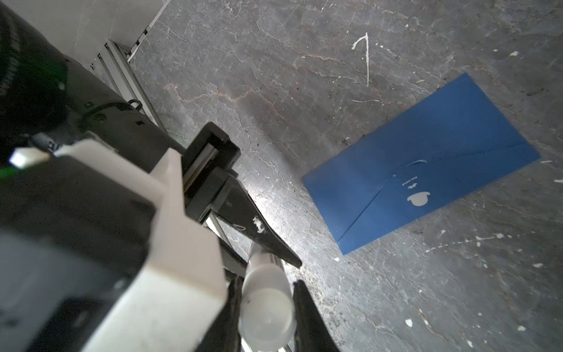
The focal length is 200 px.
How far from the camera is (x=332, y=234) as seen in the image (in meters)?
0.262

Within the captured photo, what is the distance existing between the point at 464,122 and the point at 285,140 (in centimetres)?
21.1

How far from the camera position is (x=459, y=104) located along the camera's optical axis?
0.741 ft

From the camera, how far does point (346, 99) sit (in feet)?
0.884

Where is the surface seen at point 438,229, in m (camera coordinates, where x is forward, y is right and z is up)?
(0.226, 0.195, -0.057)

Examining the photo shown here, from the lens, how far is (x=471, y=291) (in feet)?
0.698

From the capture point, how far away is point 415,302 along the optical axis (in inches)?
9.00

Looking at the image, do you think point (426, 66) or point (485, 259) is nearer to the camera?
point (485, 259)

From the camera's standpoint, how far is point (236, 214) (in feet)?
0.371

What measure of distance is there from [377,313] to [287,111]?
0.904 ft

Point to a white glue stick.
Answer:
(264, 298)

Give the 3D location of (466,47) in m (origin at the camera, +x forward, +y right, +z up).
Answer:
(0.228, 0.229, 0.139)

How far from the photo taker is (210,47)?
13.98 inches

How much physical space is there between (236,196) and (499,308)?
11.71 inches

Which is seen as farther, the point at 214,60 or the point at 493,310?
the point at 214,60

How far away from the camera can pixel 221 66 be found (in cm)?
34.4

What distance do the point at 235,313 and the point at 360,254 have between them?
22.5cm

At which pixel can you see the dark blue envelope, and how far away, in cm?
(426, 170), 23.1 cm

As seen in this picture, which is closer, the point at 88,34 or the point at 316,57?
the point at 316,57
